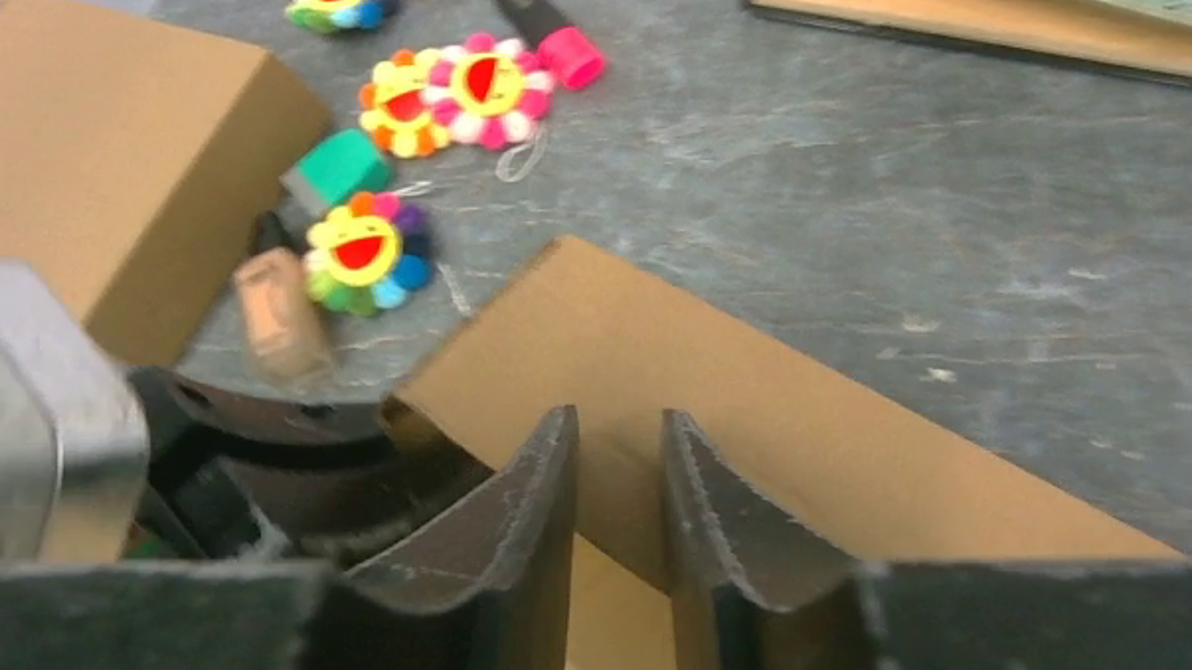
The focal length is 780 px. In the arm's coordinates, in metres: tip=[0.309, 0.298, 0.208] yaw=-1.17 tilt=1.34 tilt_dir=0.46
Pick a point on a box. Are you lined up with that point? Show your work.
Box: pixel (590, 333)
Where the gripper would land if it went straight down: (631, 442)
Offset right in the picture ≈ -0.010 m
Offset up in the picture ≈ 0.027 m
Picture right, in the arm's axes = (cos(yaw), sin(yaw)) = (cos(-1.17), sin(-1.17)) = (0.390, -0.921)
Picture up, in the arm's axes = (-sin(yaw), cos(yaw)) = (0.921, 0.390)
Move = offset right * picture right + offset up * picture up = -0.010 * (0.390, -0.921) + 0.027 * (0.921, 0.390) = (0.021, 0.020) m
New position = tip + move = (0.309, 0.298) + (0.021, 0.020) = (0.330, 0.318) m
Distance to move = sqrt(0.021^2 + 0.020^2) = 0.029 m
Lined up (within 0.02 m)? 0.029 >= 0.02, so no
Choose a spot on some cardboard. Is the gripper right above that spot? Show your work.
Cardboard: pixel (151, 135)
Where the gripper would land if it went straight down: (631, 442)
Offset right in the picture ≈ -0.299 m
Offset up in the picture ≈ 0.233 m
Picture right, in the arm's axes = (cos(yaw), sin(yaw)) = (cos(-1.17), sin(-1.17)) = (0.390, -0.921)
Picture up, in the arm's axes = (-sin(yaw), cos(yaw)) = (0.921, 0.390)
Move = offset right * picture right + offset up * picture up = -0.299 * (0.390, -0.921) + 0.233 * (0.921, 0.390) = (0.098, 0.366) m
New position = tip + move = (0.309, 0.298) + (0.098, 0.366) = (0.407, 0.664) m
Distance to move = sqrt(0.098^2 + 0.366^2) = 0.379 m
Lined up (within 0.02 m)? 0.379 >= 0.02, so no
